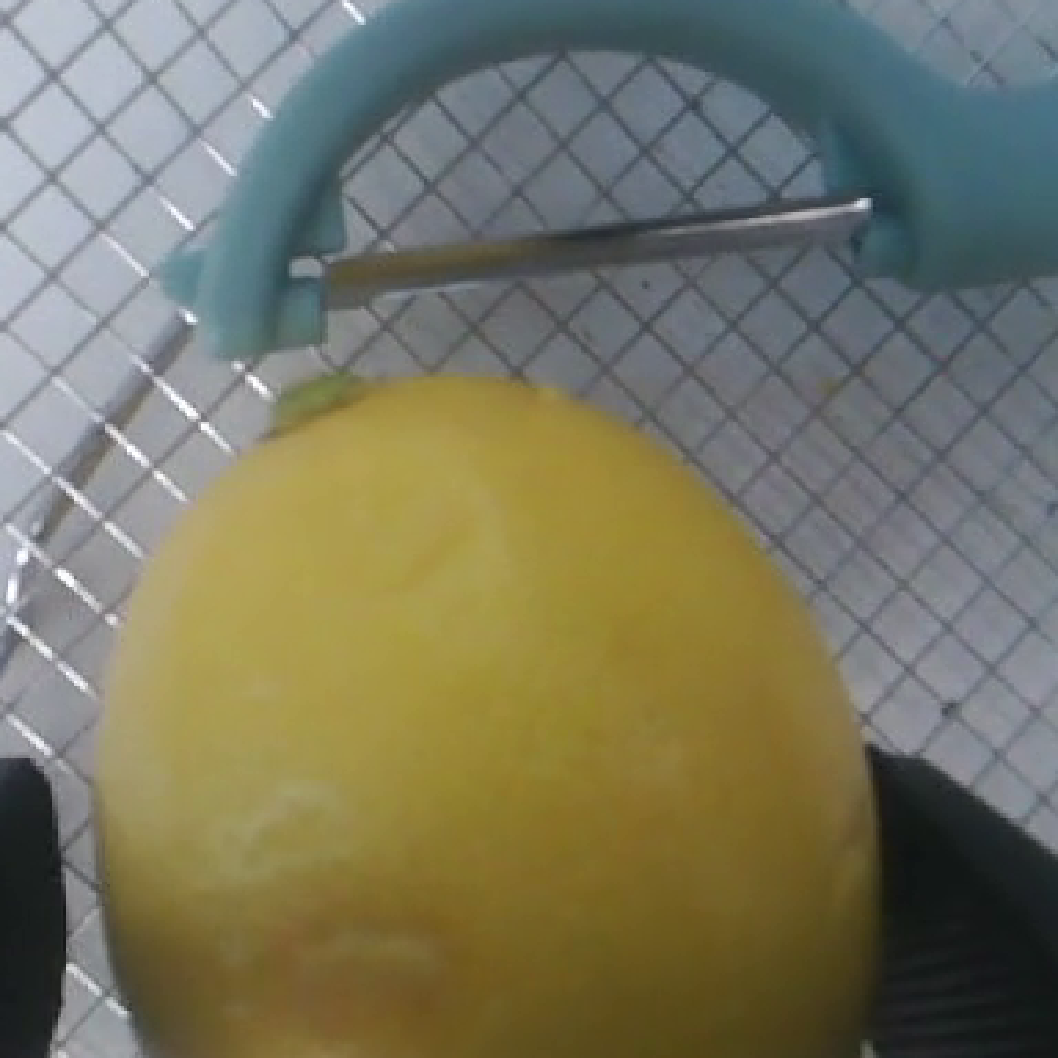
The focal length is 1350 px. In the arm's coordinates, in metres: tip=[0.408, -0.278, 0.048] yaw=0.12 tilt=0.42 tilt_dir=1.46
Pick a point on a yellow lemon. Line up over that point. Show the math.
Yellow lemon: at (486, 800)
Going straight down, the gripper lands at: (455, 854)
Gap right in the picture ≈ -0.003 m
Gap up in the picture ≈ 0.010 m
Picture right, in the arm's axes = (cos(yaw), sin(yaw)) = (cos(0.12), sin(0.12)) = (0.993, 0.120)
Picture up, in the arm's axes = (-sin(yaw), cos(yaw)) = (-0.120, 0.993)
Move = gap right × picture right + gap up × picture up = -0.003 × (0.993, 0.120) + 0.010 × (-0.120, 0.993) = (-0.004, 0.010) m
New position = tip + move = (0.408, -0.278) + (-0.004, 0.010) = (0.404, -0.268) m
Length of the move = √((-0.004)² + 0.010²) = 0.011 m
Lined up before the move (within 0.02 m)? 0.011 < 0.02, so yes
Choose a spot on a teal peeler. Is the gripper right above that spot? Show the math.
Teal peeler: at (880, 125)
Going straight down, the gripper lands at: (455, 854)
Gap right in the picture ≈ 0.036 m
Gap up in the picture ≈ 0.064 m
Picture right, in the arm's axes = (cos(yaw), sin(yaw)) = (cos(0.12), sin(0.12)) = (0.993, 0.120)
Picture up, in the arm's axes = (-sin(yaw), cos(yaw)) = (-0.120, 0.993)
Move = gap right × picture right + gap up × picture up = 0.036 × (0.993, 0.120) + 0.064 × (-0.120, 0.993) = (0.028, 0.068) m
New position = tip + move = (0.408, -0.278) + (0.028, 0.068) = (0.436, -0.210) m
Length of the move = √(0.028² + 0.068²) = 0.074 m
Lined up (within 0.02 m)? 0.074 ≥ 0.02, so no
